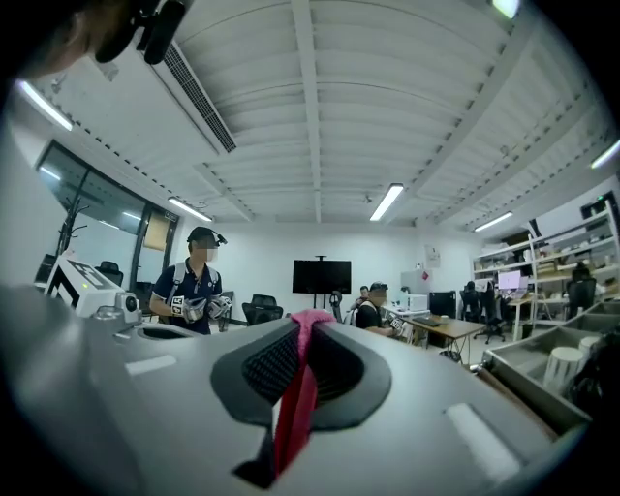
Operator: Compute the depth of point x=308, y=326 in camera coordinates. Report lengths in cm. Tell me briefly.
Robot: From the viewpoint of this photo, point x=308, y=326 is 9.7 cm away.
